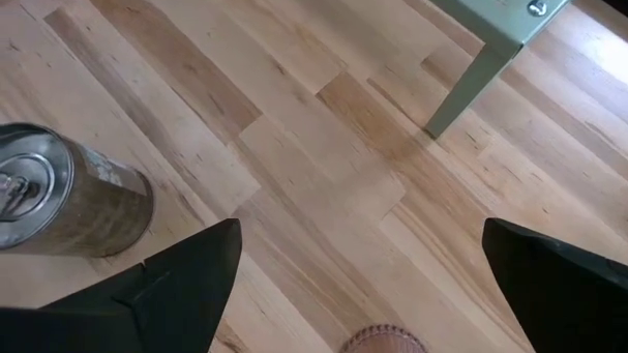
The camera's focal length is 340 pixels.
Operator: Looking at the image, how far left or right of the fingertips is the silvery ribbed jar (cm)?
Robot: 16.6 cm left
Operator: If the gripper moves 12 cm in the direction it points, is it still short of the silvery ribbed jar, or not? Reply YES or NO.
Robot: NO
